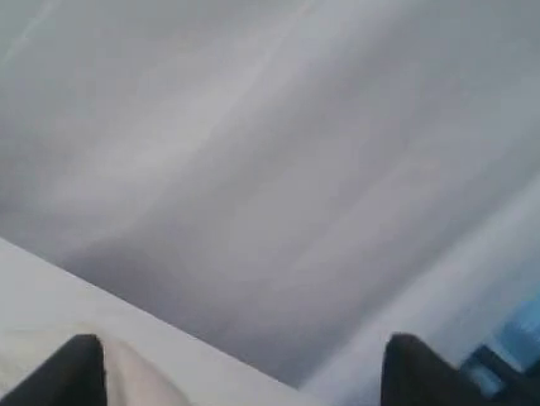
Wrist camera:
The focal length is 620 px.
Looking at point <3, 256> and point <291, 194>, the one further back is point <291, 194>.
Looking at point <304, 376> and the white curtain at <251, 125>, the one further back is point <304, 376>.
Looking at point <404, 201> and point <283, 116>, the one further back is point <404, 201>.
